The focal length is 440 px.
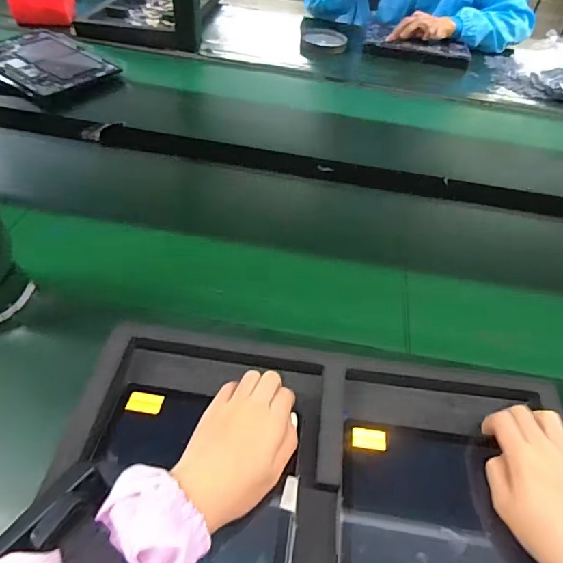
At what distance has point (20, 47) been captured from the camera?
794mm

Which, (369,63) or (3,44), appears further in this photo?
(369,63)

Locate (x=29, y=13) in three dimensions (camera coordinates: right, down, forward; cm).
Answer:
(-50.0, -53.7, 84.7)

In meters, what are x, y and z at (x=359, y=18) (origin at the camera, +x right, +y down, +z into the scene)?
(0.208, -0.699, 1.085)

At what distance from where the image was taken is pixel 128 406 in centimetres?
40.7

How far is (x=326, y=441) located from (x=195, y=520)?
0.421 feet

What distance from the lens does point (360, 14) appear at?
1.075 m

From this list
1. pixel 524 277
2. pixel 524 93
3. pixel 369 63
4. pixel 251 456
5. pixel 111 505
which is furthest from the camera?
pixel 369 63

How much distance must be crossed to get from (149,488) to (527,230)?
0.547m

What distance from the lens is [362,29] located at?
101.2cm

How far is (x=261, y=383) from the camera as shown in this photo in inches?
15.21

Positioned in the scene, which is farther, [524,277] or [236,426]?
[524,277]

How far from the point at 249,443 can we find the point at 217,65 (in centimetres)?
82.3

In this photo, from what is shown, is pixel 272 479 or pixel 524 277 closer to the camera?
pixel 272 479

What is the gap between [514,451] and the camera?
1.185ft

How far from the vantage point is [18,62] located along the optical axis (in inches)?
30.25

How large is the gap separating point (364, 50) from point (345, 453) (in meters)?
1.036

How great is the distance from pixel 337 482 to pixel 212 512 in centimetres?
10.7

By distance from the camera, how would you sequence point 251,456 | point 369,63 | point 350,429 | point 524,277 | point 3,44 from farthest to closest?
1. point 369,63
2. point 3,44
3. point 524,277
4. point 350,429
5. point 251,456

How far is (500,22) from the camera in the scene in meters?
0.986

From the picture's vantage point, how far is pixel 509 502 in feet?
1.153

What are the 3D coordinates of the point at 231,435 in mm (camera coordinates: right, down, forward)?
(-36, 114, 346)

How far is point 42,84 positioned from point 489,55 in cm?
100.3
